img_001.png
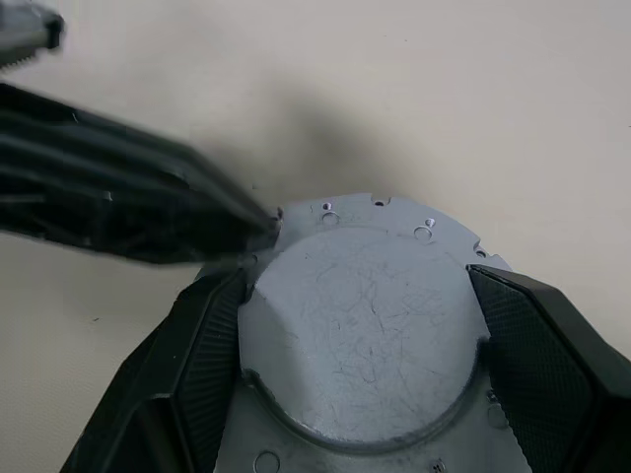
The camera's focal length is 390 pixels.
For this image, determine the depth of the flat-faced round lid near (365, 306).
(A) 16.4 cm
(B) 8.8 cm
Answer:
B
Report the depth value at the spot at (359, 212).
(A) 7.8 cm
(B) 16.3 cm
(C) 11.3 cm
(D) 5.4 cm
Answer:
C
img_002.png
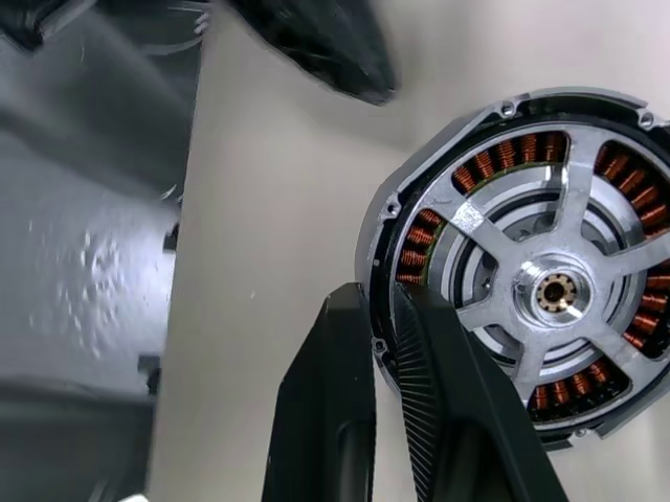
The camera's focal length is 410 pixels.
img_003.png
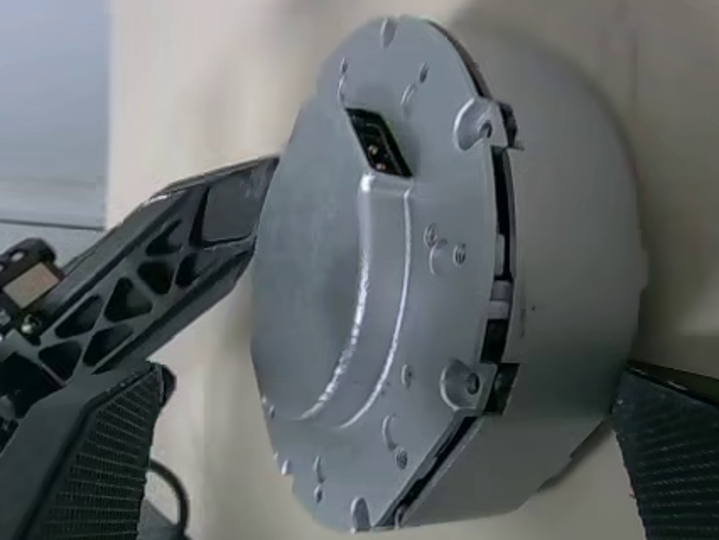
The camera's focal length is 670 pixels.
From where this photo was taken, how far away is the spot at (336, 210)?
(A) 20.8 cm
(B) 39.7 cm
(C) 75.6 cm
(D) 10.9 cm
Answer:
D
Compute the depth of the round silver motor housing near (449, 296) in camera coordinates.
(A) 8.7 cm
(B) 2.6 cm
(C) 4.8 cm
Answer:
A
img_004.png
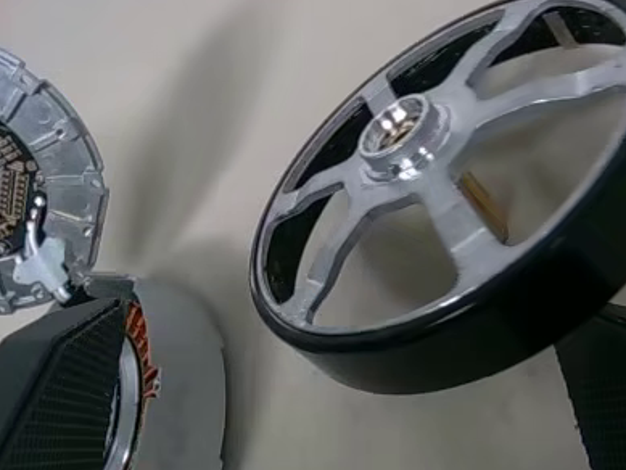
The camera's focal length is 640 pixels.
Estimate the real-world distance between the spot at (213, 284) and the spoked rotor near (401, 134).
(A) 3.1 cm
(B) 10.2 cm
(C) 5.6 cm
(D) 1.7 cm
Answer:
B
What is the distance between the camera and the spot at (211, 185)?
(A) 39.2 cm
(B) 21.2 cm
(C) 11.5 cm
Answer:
B
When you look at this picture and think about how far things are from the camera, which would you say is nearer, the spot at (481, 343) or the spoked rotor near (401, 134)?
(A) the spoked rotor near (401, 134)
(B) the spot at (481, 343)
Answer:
B
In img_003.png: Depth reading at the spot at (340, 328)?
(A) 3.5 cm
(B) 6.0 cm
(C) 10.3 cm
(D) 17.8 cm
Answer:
C
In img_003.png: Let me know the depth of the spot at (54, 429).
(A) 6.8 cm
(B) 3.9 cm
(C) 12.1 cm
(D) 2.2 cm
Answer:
A
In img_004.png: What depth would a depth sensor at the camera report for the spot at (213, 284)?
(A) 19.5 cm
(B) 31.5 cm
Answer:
A
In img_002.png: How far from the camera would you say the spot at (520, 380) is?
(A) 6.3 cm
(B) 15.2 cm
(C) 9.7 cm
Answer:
C
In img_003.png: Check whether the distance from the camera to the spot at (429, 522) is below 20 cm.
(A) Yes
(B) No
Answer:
A
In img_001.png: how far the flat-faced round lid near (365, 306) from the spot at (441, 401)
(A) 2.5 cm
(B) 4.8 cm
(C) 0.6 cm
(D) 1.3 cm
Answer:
A
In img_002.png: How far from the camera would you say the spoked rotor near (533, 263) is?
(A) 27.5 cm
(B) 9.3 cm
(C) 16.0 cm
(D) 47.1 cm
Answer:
B
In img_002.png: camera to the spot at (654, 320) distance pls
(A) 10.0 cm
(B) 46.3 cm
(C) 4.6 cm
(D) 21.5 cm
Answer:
A
